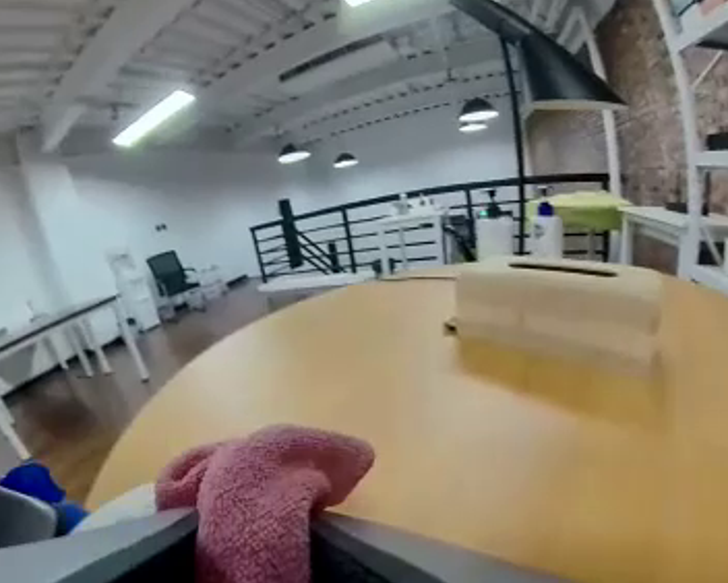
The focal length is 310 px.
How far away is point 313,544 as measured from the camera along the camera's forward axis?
7.2 cm

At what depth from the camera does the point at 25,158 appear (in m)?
2.007

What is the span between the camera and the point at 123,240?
3100 mm

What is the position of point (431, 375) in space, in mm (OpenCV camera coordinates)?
(75, 88, 343)

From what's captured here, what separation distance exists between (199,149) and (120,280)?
250.2 centimetres

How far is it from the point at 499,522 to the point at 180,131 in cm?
514.1

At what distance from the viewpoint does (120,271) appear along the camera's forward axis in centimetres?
294.5

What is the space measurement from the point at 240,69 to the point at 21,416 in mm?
4203

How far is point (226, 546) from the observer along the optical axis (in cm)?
5.9

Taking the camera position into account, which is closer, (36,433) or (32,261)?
(36,433)

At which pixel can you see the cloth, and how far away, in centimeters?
(249, 553), 6.0 centimeters

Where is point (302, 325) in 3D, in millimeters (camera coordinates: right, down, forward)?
(-104, 58, 542)

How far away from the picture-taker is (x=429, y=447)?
23.8cm

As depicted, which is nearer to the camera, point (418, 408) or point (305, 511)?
point (305, 511)

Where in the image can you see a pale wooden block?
(557, 304)

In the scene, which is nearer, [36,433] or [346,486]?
[346,486]

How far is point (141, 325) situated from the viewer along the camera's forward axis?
10.135ft

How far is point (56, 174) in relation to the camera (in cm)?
232.5

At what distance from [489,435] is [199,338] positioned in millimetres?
2910
